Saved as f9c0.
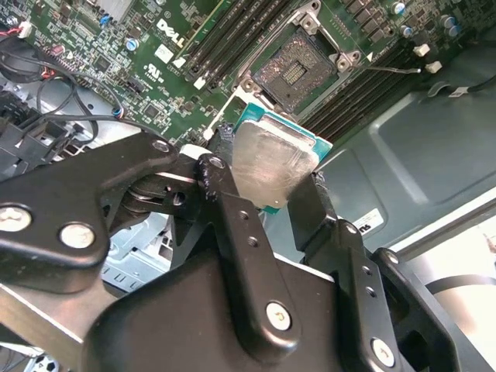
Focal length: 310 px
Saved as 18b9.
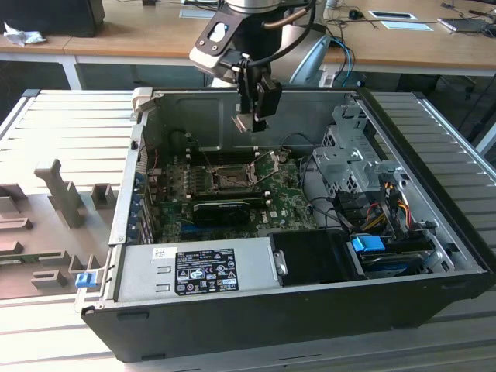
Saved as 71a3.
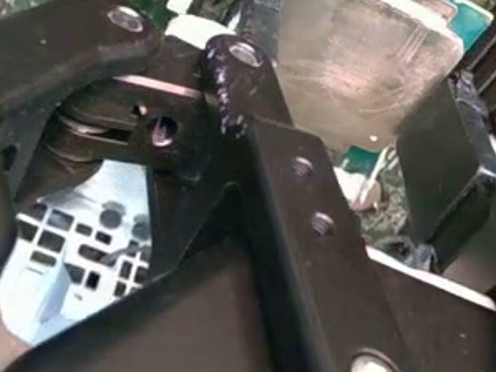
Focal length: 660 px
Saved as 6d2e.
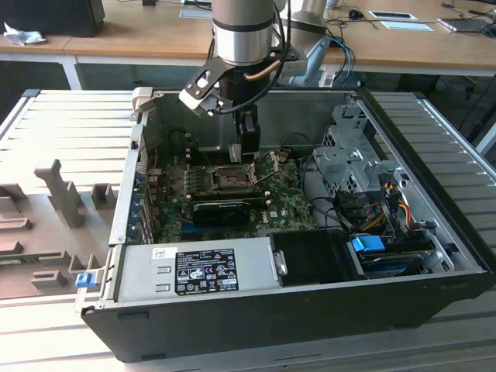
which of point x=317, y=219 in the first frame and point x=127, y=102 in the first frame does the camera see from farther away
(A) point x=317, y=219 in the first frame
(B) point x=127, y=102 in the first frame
B

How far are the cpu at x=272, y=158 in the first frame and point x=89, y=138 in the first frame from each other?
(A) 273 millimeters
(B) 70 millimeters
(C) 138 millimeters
A

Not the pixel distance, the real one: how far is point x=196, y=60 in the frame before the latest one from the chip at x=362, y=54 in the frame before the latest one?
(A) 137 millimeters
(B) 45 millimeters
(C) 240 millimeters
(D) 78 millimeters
B

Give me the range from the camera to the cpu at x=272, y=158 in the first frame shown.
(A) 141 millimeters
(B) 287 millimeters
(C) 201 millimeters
A

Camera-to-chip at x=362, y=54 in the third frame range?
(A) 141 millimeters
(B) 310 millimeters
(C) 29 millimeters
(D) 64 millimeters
A

